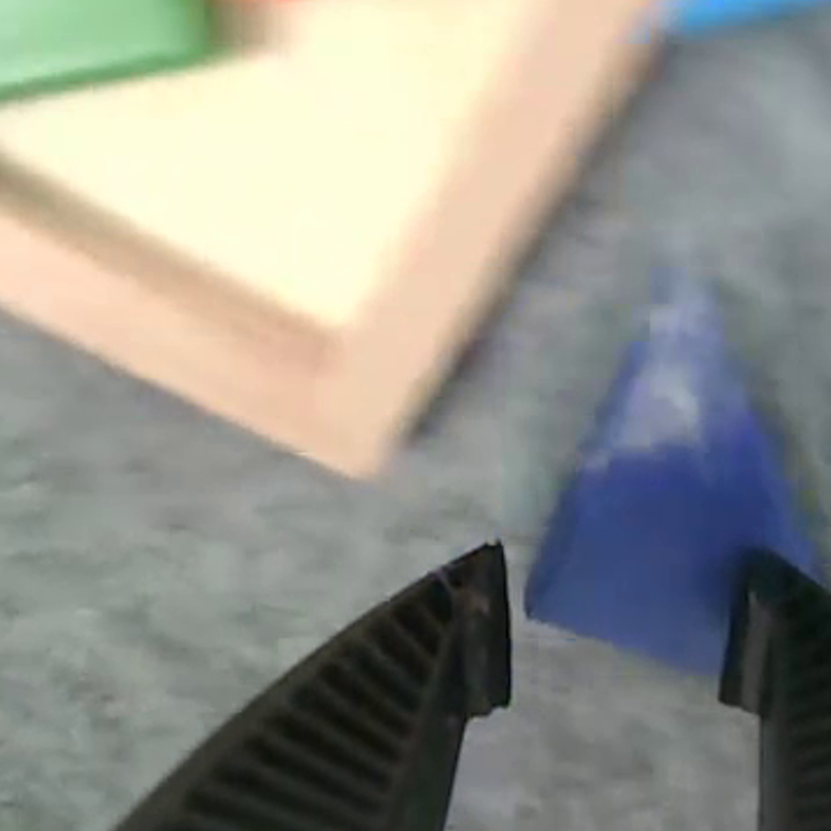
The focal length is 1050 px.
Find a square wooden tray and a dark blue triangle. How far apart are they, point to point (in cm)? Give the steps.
Square wooden tray: at (279, 230), depth ≈ 10.6 cm
Dark blue triangle: at (676, 490), depth ≈ 11.7 cm
Gap in the image plane ≈ 4.9 cm
Depth gap = 11.7 − 10.6 = 1.1 cm
Straight-line distance = √(gap in the image plane² + depth gap²) = √(4.9² + 1.1²) = 5.0 cm
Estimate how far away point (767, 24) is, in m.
0.103
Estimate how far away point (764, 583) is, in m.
0.115
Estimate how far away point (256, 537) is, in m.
0.126
